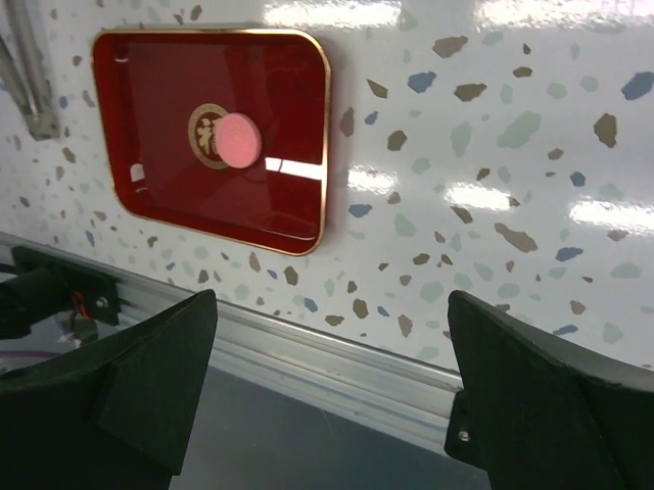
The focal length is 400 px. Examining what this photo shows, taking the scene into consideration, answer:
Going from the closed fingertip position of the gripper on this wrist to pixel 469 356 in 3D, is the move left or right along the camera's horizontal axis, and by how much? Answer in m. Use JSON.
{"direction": "right", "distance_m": 0.043}

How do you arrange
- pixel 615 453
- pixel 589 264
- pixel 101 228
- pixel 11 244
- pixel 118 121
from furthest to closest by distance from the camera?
pixel 11 244 > pixel 101 228 > pixel 118 121 > pixel 589 264 > pixel 615 453

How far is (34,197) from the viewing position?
506 mm

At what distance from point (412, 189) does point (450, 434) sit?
0.699 ft

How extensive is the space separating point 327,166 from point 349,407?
9.26 inches

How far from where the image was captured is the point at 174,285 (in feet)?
1.469

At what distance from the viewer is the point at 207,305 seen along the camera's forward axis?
0.139 m

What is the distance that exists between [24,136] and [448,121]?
49.1 cm

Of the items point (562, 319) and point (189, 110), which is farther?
point (189, 110)

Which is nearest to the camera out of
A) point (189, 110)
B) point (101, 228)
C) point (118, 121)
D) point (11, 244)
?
point (189, 110)

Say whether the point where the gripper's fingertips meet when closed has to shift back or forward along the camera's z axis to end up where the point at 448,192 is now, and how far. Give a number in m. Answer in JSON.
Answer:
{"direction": "forward", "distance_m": 0.133}

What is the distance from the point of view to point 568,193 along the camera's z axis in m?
0.250

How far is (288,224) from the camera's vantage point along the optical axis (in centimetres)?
34.8

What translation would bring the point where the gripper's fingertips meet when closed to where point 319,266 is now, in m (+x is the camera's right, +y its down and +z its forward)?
(-0.012, -0.004, 0.203)

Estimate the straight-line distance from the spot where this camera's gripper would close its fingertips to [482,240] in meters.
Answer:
0.173

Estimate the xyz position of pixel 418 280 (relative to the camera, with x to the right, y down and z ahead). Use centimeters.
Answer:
(6.5, 2.3, 31.6)

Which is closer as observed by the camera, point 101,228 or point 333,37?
point 333,37

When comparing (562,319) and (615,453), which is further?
(562,319)

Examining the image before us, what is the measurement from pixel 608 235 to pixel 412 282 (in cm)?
13.5

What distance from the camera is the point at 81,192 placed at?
18.11 inches

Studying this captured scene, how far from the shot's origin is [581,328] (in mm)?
276

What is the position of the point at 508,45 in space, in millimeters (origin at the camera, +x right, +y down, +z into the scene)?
(103, -123, 237)

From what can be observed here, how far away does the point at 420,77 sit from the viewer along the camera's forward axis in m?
0.264

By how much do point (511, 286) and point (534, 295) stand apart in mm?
17

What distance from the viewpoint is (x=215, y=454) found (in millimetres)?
521

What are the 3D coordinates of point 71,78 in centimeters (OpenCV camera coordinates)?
(-26.8, -17.6, 40.3)

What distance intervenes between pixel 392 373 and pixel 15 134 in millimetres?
515
